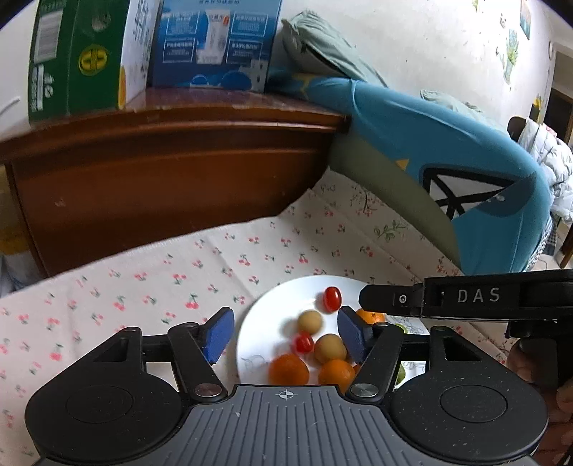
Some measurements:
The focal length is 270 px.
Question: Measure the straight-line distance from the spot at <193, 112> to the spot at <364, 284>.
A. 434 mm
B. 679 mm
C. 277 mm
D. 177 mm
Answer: C

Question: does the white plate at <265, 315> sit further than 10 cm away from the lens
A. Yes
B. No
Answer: A

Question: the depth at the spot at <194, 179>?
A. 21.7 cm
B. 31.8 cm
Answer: B

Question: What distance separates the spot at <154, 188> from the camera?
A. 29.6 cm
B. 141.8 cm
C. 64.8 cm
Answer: A

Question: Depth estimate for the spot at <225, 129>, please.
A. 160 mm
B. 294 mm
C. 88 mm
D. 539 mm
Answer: B

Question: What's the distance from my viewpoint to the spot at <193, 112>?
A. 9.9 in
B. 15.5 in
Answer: A

